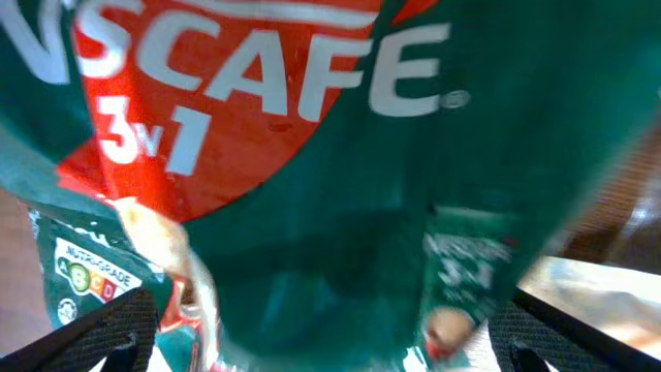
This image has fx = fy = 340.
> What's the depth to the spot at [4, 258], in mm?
About 244 mm.
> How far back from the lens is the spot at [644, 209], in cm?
About 12.8 cm.
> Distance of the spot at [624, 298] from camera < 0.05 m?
Nope.
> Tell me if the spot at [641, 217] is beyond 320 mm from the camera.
Nope.
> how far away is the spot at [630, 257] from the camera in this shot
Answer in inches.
About 5.4 in.
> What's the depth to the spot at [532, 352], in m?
About 0.083 m.
